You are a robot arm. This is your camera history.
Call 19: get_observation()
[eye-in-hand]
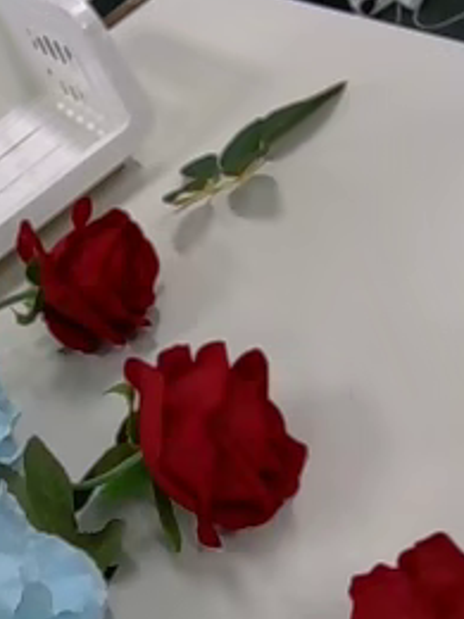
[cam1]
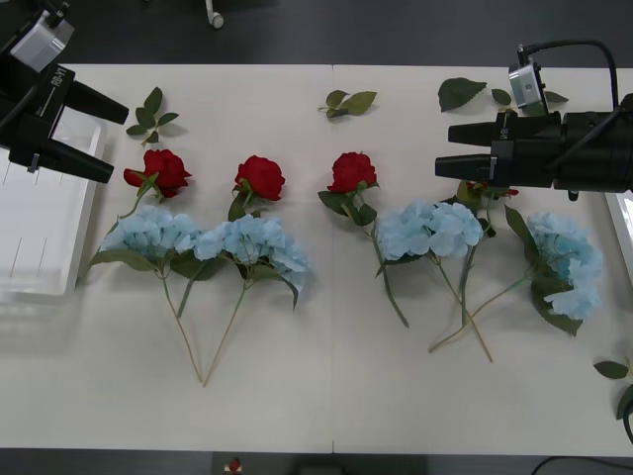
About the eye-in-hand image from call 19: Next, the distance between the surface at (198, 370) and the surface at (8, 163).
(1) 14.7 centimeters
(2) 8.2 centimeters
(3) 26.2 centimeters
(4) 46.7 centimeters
4

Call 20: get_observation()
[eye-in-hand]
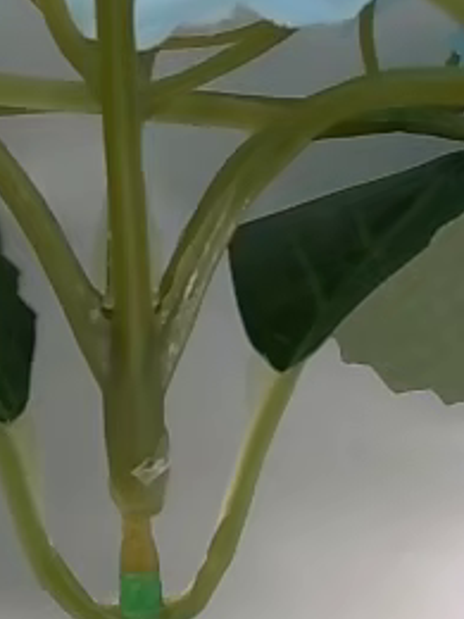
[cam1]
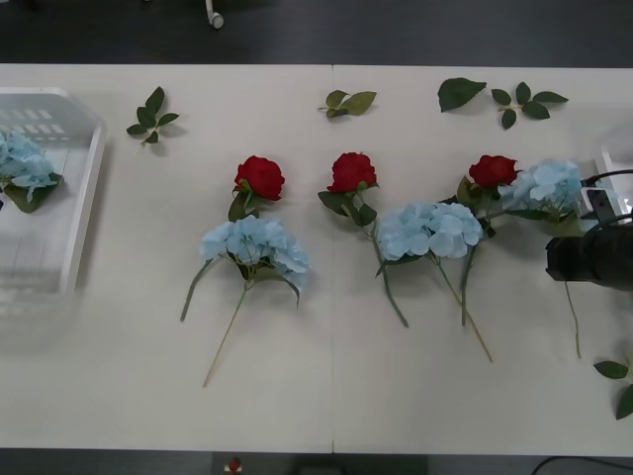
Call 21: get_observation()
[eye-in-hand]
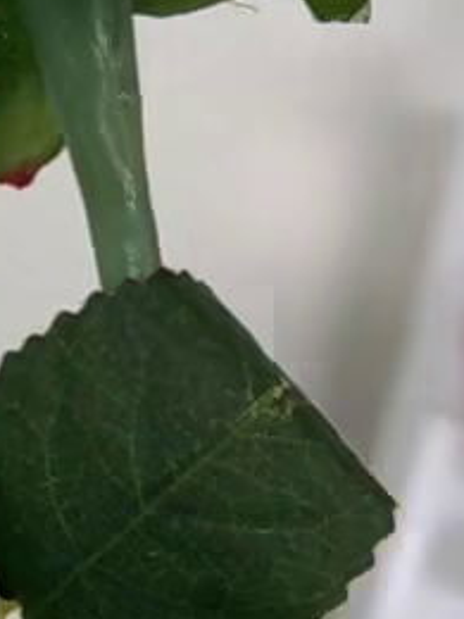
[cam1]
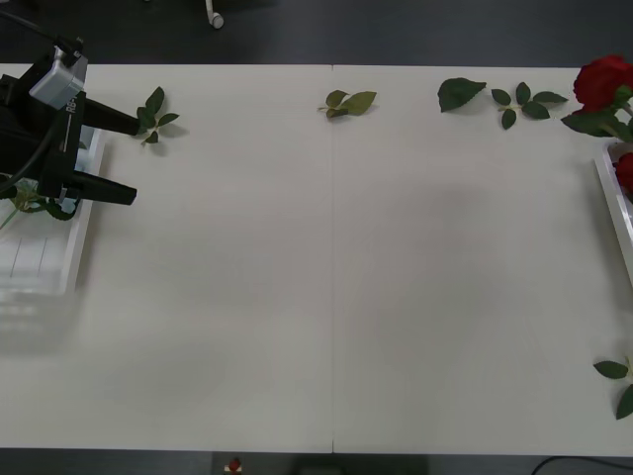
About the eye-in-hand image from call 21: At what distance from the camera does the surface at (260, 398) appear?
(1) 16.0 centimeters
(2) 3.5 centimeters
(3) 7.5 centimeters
3

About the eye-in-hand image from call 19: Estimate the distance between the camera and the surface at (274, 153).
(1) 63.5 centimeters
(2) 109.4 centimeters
1

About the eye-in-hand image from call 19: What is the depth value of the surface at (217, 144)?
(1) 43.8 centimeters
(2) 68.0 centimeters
2

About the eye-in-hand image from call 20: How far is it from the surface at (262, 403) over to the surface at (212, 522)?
1.9 centimeters.

